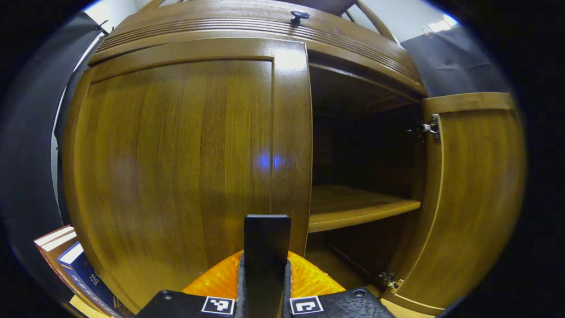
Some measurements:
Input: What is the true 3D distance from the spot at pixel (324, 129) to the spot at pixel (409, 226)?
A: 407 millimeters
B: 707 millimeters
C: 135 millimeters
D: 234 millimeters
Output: A: 407 millimeters
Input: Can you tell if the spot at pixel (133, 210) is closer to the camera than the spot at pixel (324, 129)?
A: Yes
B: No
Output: A: Yes
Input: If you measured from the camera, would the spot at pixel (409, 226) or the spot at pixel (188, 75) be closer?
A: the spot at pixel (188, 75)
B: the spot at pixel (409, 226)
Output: A: the spot at pixel (188, 75)
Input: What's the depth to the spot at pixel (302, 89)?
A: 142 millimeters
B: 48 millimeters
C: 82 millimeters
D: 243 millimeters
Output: A: 142 millimeters
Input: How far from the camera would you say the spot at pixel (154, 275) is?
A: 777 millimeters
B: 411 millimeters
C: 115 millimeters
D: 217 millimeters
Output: C: 115 millimeters
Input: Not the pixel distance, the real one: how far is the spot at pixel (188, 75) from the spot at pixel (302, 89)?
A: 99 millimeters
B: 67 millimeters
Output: A: 99 millimeters
